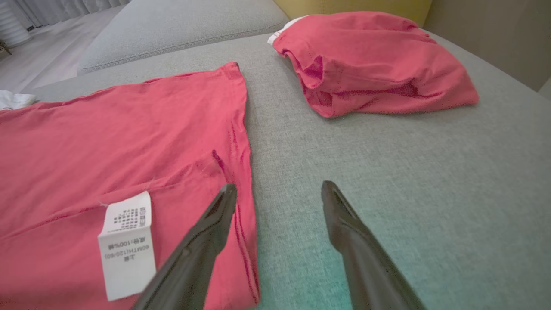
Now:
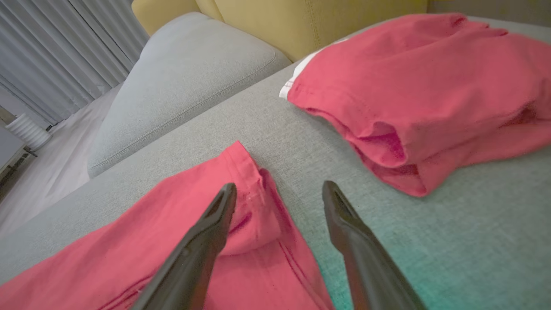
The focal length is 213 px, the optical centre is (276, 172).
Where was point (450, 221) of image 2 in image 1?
[339, 136]
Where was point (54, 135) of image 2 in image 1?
[35, 37]
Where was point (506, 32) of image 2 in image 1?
[435, 42]
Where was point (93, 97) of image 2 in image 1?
[88, 10]
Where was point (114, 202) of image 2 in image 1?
[109, 86]
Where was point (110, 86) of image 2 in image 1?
[110, 5]
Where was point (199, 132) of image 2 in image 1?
[195, 55]
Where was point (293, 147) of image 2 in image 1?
[264, 79]
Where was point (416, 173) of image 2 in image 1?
[331, 103]
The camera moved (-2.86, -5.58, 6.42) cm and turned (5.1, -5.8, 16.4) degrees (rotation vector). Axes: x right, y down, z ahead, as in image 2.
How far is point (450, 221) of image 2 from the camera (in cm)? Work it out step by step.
Same point in image 1: (339, 136)
Lens distortion: small
Without the rotation = (339, 136) rotated by (-5.1, 5.8, -16.4) degrees = (351, 135)
Disparity in x = 351 − 450 = -99 px
Pixels from centre = 351 − 276 = 75 px
Depth = (focal length × move right − pixels from centre × move ahead) / disparity = (213 × (-2.86) − 75 × 6.42) / (-99) = (-609.18 − 481.5) / (-99) = -1090.68 / (-99) = 11.0 cm
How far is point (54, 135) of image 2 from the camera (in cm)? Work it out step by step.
Same point in image 1: (35, 37)
Lens distortion: too large to triangulate
Depth by eye ≈ 254.6 cm
